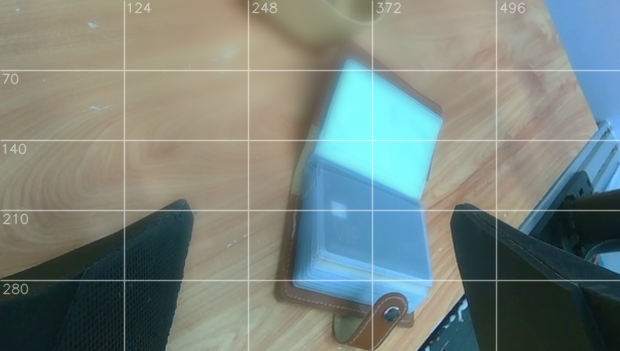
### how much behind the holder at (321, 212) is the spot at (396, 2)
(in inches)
5.2 inches

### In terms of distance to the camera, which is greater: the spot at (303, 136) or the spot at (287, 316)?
the spot at (303, 136)

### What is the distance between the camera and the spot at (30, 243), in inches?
6.6 inches

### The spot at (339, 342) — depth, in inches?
9.5 inches

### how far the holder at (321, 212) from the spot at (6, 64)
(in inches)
6.1 inches

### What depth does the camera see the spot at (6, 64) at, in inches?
6.9 inches

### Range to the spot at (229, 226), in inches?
8.7 inches

